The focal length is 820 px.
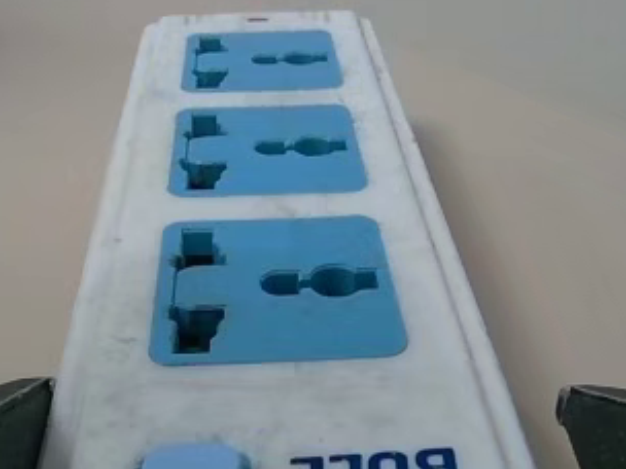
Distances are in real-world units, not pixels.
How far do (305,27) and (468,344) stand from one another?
11.0 cm

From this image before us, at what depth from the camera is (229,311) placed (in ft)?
0.348

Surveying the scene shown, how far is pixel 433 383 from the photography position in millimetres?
96

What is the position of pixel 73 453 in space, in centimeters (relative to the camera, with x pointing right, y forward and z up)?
(-2.6, 8.6, -2.4)

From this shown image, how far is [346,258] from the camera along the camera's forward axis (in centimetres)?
11.8

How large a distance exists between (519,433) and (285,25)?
127mm

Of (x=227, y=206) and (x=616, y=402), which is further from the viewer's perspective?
(x=227, y=206)

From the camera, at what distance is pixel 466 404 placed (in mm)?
93

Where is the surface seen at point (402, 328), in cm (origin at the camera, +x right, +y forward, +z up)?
(1.1, 10.4, -1.2)

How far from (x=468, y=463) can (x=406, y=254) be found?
0.040m

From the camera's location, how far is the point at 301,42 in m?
0.183

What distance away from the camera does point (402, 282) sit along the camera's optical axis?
11.3cm

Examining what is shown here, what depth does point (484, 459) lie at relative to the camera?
86 mm

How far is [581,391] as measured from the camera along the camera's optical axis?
0.098 metres

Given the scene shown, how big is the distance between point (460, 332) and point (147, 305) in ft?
0.135

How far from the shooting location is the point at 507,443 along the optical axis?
8.8cm

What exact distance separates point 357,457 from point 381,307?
2.7 cm

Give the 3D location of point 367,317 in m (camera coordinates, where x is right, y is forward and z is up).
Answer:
(0.007, 0.106, -0.011)
